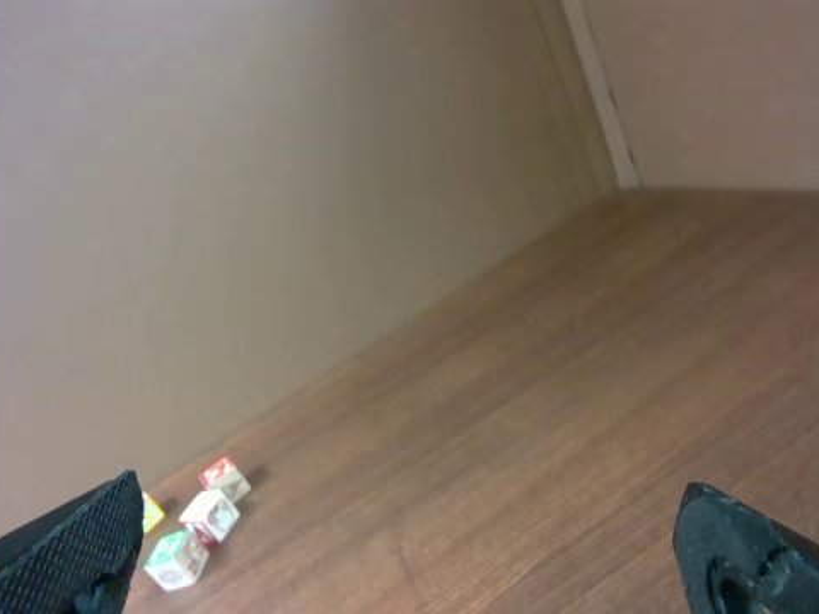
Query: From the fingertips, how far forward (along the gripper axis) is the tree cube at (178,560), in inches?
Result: 8.8 inches
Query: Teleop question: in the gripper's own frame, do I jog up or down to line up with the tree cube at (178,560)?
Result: down
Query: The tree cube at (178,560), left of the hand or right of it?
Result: left
